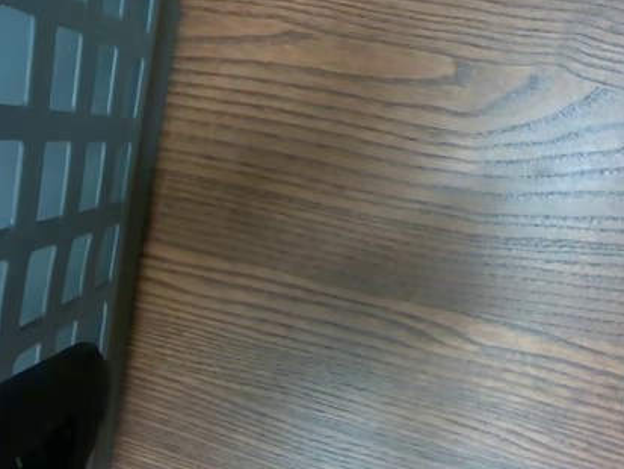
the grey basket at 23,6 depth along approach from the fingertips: 7.6 centimeters
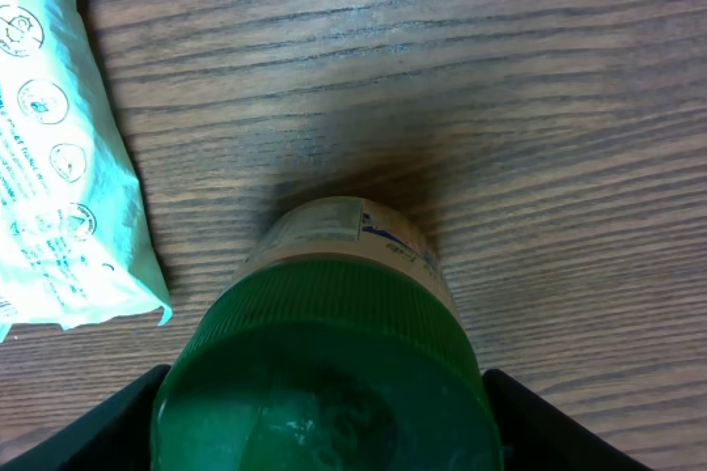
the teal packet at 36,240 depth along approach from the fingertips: 5.1 centimeters
